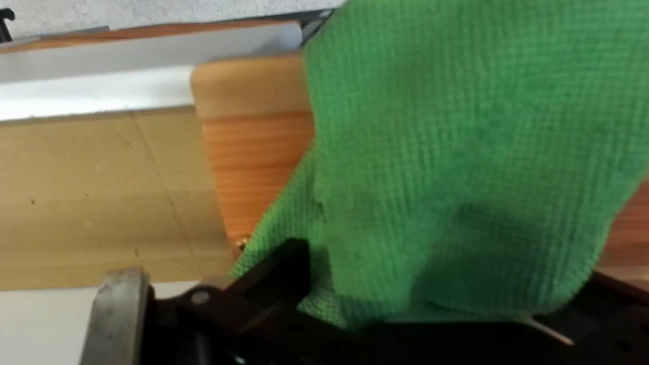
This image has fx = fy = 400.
[INFO] farther target (the point at x=568, y=157, the point at x=259, y=10): the point at x=259, y=10
[INFO] depth reading for the point at x=302, y=248: 13.0 centimeters
[INFO] the point at x=131, y=313 camera range: 9.4 centimeters
[INFO] depth to the point at x=513, y=133: 9.7 centimeters
[INFO] estimated depth of the point at x=242, y=175: 14.0 centimeters
[INFO] sensor-to-point at x=482, y=279 distance: 10.9 centimeters
[INFO] true distance the point at x=513, y=133 to the point at x=259, y=10: 60.2 centimeters
